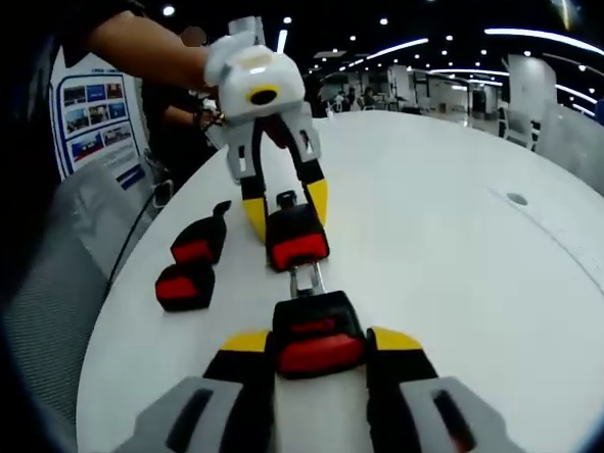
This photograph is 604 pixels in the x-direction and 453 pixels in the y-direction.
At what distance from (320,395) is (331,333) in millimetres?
41

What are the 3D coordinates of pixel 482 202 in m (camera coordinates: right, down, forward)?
(0.241, -0.036, 0.213)

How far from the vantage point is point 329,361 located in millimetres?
94

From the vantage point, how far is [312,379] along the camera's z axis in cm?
10.2

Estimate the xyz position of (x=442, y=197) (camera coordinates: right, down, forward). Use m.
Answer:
(0.184, -0.041, 0.240)

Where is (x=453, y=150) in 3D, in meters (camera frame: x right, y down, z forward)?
(0.368, -0.194, 0.411)

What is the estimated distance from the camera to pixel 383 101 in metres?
4.673

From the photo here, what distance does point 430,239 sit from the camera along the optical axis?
180 mm

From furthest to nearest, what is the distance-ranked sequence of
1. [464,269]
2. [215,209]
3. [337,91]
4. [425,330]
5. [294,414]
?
[337,91] → [215,209] → [464,269] → [425,330] → [294,414]

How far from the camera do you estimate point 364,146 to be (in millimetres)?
494

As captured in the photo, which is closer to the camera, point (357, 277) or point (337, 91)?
point (357, 277)

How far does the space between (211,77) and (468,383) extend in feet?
0.948

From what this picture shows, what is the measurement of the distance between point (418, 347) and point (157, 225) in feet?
1.361

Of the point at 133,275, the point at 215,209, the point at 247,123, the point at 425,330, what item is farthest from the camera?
the point at 215,209

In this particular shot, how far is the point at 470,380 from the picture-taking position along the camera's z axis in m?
0.071

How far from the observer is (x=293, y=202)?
27.2cm

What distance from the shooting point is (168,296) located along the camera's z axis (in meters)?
0.148

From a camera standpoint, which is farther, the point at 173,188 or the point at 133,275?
the point at 173,188

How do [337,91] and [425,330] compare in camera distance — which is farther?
[337,91]

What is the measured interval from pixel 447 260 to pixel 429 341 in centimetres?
8.0

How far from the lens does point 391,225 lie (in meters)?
0.209

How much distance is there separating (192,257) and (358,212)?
0.606ft

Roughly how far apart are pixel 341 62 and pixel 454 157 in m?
6.541
